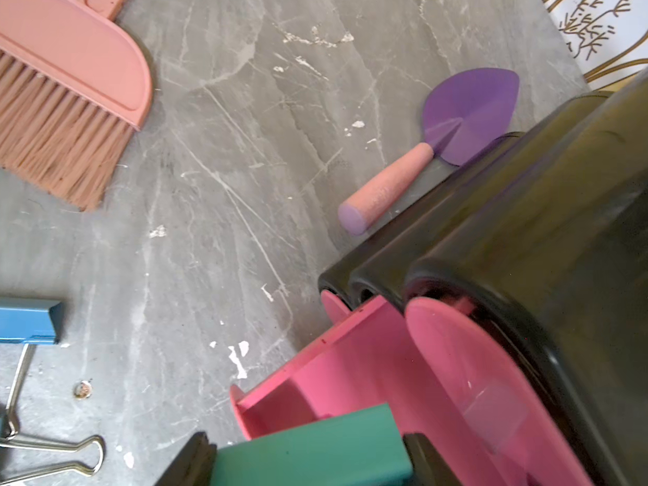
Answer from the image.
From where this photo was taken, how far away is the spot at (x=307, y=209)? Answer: Maybe 274mm.
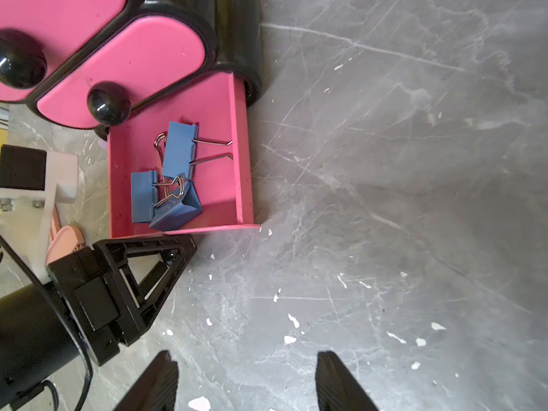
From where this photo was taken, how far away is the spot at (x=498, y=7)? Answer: Maybe 183mm.
